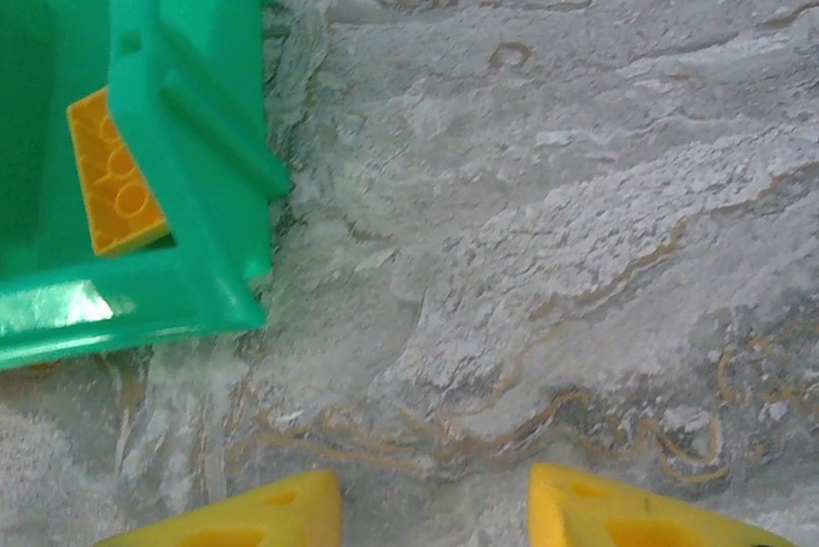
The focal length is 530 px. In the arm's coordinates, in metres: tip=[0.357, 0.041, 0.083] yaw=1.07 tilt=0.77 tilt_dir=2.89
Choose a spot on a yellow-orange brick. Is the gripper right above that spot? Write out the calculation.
Yellow-orange brick: pixel (120, 170)
Spot straight below the gripper: (487, 478)
Error right in the image ≈ -0.120 m
Error up in the image ≈ 0.103 m
Image right, in the arm's axes = (cos(yaw), sin(yaw)) = (cos(1.07), sin(1.07)) = (0.480, 0.877)
Image up, in the arm's axes = (-sin(yaw), cos(yaw)) = (-0.877, 0.480)
Move = error right × image right + error up × image up = -0.120 × (0.480, 0.877) + 0.103 × (-0.877, 0.480) = (-0.148, -0.056) m
Goal = tip + move = (0.357, 0.041) + (-0.148, -0.056) = (0.209, -0.015) m
Length of the move = √((-0.148)² + (-0.056)²) = 0.158 m
Lined up (within 0.02 m)? 0.158 ≥ 0.02, so no
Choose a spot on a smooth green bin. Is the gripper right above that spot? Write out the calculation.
Smooth green bin: pixel (198, 144)
Spot straight below the gripper: (487, 478)
Error right in the image ≈ -0.065 m
Error up in the image ≈ 0.087 m
Image right, in the arm's axes = (cos(yaw), sin(yaw)) = (cos(1.07), sin(1.07)) = (0.480, 0.877)
Image up, in the arm's axes = (-sin(yaw), cos(yaw)) = (-0.877, 0.480)
Move = error right × image right + error up × image up = -0.065 × (0.480, 0.877) + 0.087 × (-0.877, 0.480) = (-0.107, -0.015) m
Goal = tip + move = (0.357, 0.041) + (-0.107, -0.015) = (0.250, 0.026) m
Length of the move = √((-0.107)² + (-0.015)²) = 0.108 m
Lined up (within 0.02 m)? 0.108 ≥ 0.02, so no
